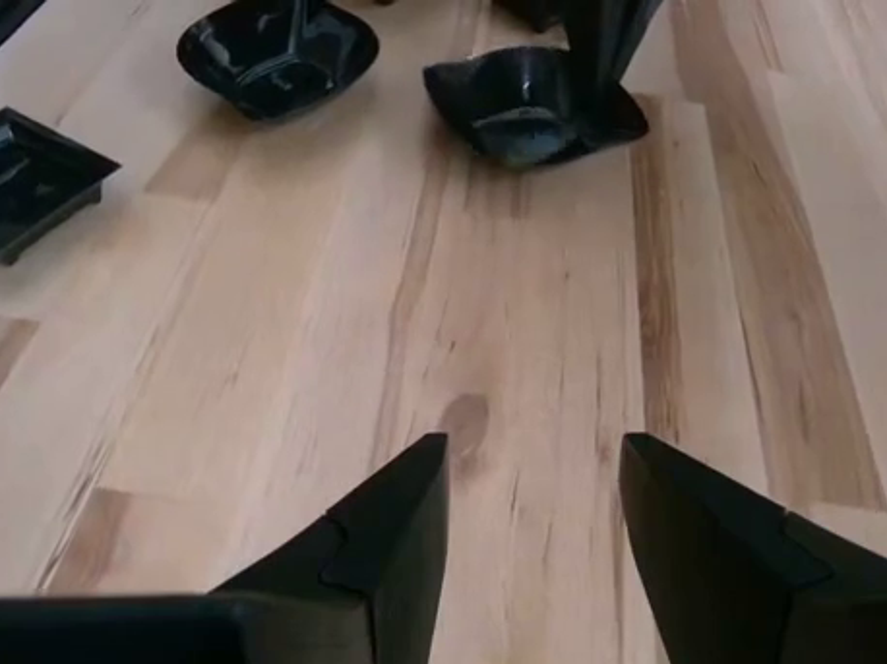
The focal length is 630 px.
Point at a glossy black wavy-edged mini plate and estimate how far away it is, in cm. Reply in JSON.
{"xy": [275, 55], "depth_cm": 31.6}
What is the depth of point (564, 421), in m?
0.227
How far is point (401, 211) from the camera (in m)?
0.275
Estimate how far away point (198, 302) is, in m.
0.236
